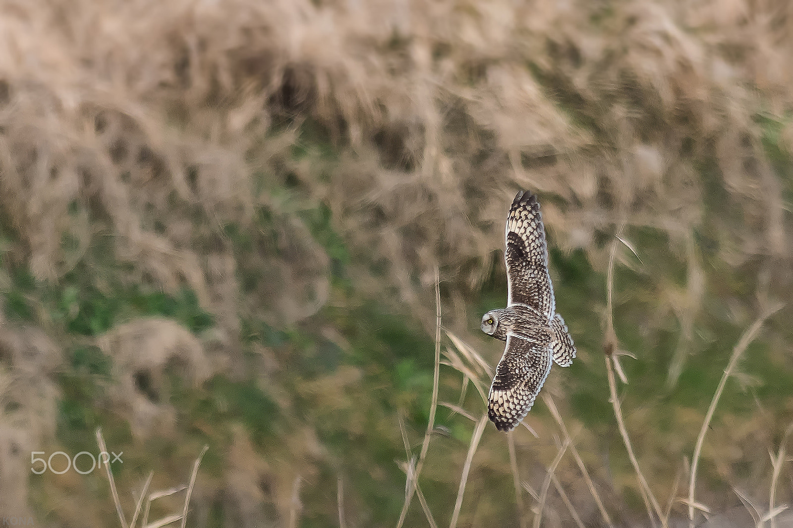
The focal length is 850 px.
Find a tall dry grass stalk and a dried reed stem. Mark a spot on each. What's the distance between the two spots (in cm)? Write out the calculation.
Tall dry grass stalk: pixel (717, 396), depth ≈ 326.1 cm
Dried reed stem: pixel (613, 381), depth ≈ 325.4 cm
Gap across the image ≈ 40.8 cm
Depth gap = 326.1 - 325.4 = 0.7 cm
Total distance = sqrt(gap across the image^2 + depth gap^2) = sqrt(40.8^2 + 0.7^2) = 40.8 cm
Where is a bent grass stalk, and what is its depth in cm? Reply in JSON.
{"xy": [578, 459], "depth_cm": 335.9}
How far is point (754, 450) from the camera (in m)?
4.118
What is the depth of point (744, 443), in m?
4.155
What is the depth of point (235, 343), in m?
4.289
